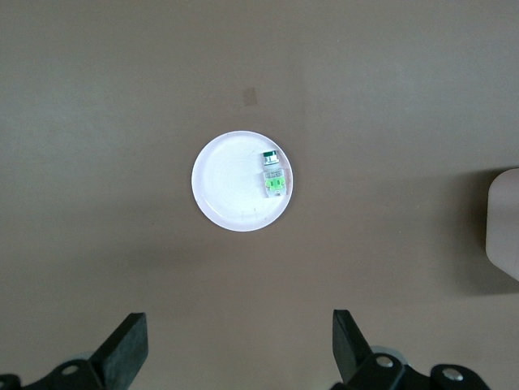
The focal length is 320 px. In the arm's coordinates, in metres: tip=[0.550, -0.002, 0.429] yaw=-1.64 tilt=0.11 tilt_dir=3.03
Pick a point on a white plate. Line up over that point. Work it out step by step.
White plate: at (228, 184)
Going straight down, the gripper lands at: (257, 186)
Gap right in the picture ~ -0.055 m
Gap up in the picture ~ 0.005 m
Picture right, in the arm's axes = (cos(yaw), sin(yaw)) = (cos(-1.64), sin(-1.64)) = (-0.069, -0.998)
Picture up, in the arm's axes = (-sin(yaw), cos(yaw)) = (0.998, -0.069)
Move = gap right * picture right + gap up * picture up = -0.055 * (-0.069, -0.998) + 0.005 * (0.998, -0.069) = (0.009, 0.055) m
New position = tip + move = (0.550, -0.002) + (0.009, 0.055) = (0.559, 0.053) m
Length of the move = sqrt(0.009**2 + 0.055**2) = 0.056 m
Lined up already (within 0.02 m)? 0.056 >= 0.02, so no
